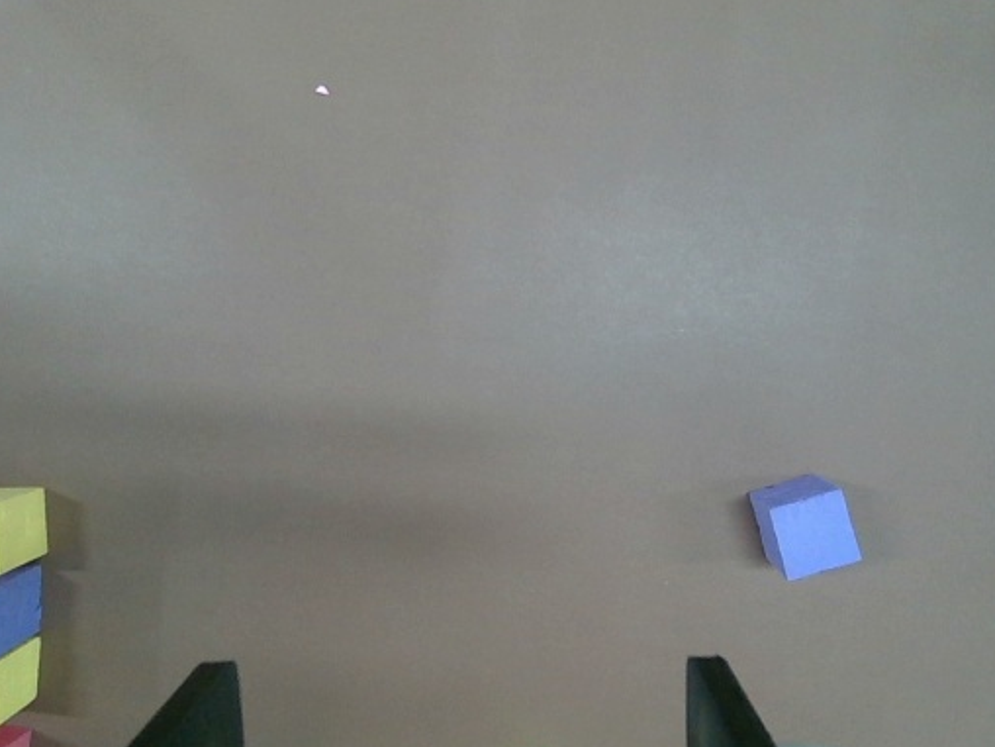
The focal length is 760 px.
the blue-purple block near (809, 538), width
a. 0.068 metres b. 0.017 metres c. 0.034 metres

a. 0.068 metres

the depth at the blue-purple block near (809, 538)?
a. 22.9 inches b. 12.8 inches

a. 22.9 inches

